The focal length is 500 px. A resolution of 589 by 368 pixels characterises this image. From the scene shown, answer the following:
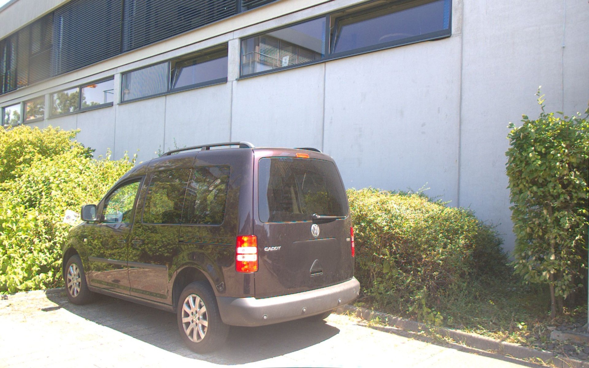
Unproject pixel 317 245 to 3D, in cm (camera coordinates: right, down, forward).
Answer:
(17, 57, 461)

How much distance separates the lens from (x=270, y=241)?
4286 mm

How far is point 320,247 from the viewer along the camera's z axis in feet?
15.3

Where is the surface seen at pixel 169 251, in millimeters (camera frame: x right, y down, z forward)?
(-1255, 652, 4776)

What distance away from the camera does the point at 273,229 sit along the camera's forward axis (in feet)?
14.1

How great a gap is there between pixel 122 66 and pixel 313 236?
511 inches

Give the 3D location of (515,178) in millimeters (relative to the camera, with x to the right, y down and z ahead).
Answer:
(2240, -26, 5122)

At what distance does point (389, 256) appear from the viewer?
18.8 ft

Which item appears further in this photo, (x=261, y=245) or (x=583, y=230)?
(x=583, y=230)

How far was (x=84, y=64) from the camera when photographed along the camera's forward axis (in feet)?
58.6

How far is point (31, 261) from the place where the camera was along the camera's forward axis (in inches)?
268

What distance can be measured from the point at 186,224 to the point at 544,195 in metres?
3.75

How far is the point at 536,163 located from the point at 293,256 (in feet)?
8.38

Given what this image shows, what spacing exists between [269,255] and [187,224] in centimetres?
91

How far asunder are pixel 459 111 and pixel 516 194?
10.2 feet

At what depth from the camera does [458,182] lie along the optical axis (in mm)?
7930

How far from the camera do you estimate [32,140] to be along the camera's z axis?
1334 centimetres

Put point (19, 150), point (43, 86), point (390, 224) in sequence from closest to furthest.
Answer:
1. point (390, 224)
2. point (19, 150)
3. point (43, 86)

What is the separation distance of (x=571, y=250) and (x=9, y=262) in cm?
693

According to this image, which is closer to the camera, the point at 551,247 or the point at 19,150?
the point at 551,247

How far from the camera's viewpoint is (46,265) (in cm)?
712

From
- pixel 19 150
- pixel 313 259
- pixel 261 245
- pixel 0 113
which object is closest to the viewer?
pixel 261 245
